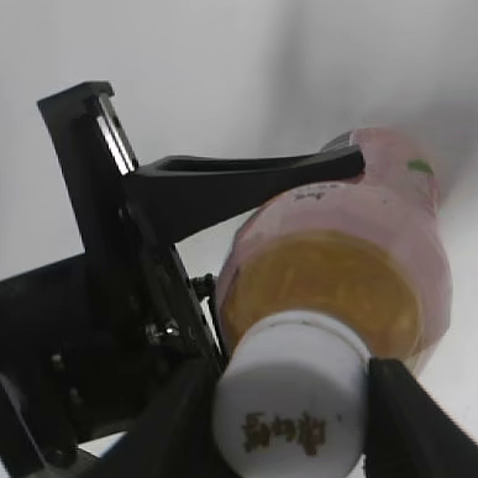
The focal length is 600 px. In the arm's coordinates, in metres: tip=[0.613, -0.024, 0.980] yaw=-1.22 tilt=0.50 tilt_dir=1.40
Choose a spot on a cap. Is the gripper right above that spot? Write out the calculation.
Cap: pixel (290, 418)
Where the gripper would land: (293, 401)
Offset right in the picture ≈ 0.005 m
Offset up in the picture ≈ 0.003 m
Picture right, in the arm's axes = (cos(yaw), sin(yaw)) = (cos(-1.22), sin(-1.22)) = (0.344, -0.939)
Picture up, in the arm's axes = (-sin(yaw), cos(yaw)) = (0.939, 0.344)
Move = offset right × picture right + offset up × picture up = 0.005 × (0.344, -0.939) + 0.003 × (0.939, 0.344) = (0.005, -0.004) m
Goal = tip + move = (0.613, -0.024) + (0.005, -0.004) = (0.618, -0.028) m
Length of the move = √(0.005² + (-0.004)²) = 0.006 m
Lined up (within 0.02 m)? 0.006 < 0.02, so yes
